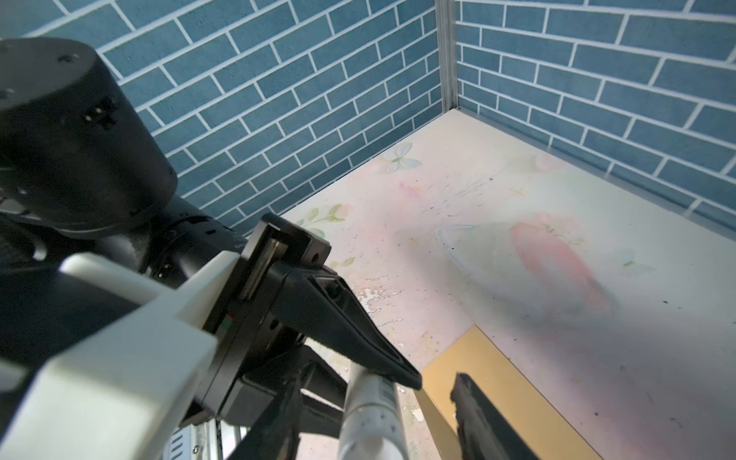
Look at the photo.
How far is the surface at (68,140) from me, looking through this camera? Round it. The depth is 0.10 meters.
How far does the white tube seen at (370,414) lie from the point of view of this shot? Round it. 0.09 meters.
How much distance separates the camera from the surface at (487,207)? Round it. It's 0.50 meters away.
